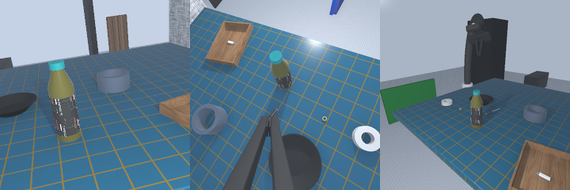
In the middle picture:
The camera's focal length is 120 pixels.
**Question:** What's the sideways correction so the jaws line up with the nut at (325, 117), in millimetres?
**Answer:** Looks like 150 mm to the right.

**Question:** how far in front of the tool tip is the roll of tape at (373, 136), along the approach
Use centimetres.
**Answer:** About 15.7 cm.

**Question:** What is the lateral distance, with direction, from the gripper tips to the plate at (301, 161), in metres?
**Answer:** Approximately 0.072 m to the right.

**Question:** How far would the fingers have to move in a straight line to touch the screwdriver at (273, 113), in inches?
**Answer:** I estimate 11.3 in.

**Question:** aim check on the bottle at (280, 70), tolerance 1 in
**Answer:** yes

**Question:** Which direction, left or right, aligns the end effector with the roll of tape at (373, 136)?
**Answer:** The answer is right.

